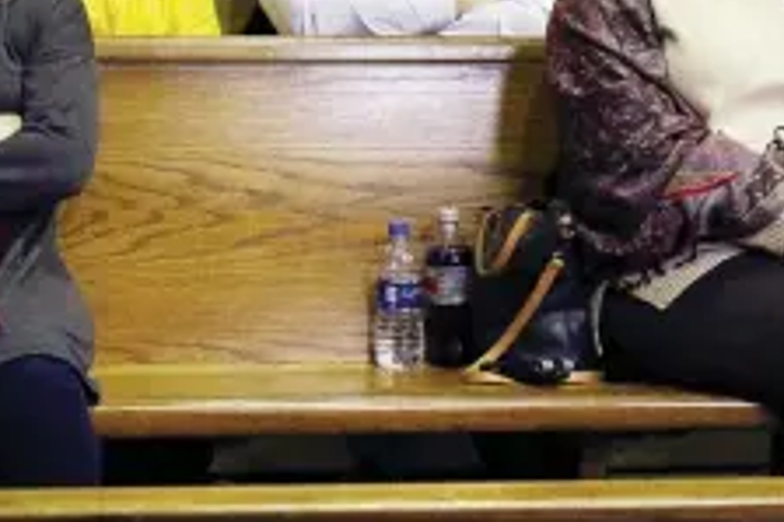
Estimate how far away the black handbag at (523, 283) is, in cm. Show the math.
Endpoints: (532, 204), (532, 386)
Real size ≈ 23.6 cm
Size in the image = 386 - 204 = 182 px
Focal length ≈ 2600 px
Distance from the camera = focal length × real size / size in the image = 2600 × 23.6 / 182 = 337.1 cm
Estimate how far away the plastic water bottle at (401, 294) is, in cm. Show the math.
Endpoints: (398, 217), (397, 371)
Real size ≈ 20.5 cm
Size in the image = √((398 - 397)² + (371 - 217)²) = 154 px
Distance from the camera = focal length × real size / size in the image = 2600 × 20.5 / 154 = 346.1 cm
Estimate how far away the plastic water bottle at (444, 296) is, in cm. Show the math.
Endpoints: (449, 206), (448, 367)
Real size ≈ 21.6 cm
Size in the image = √((449 - 448)² + (367 - 206)²) = 161 px
Distance from the camera = focal length × real size / size in the image = 2600 × 21.6 / 161 = 348.8 cm
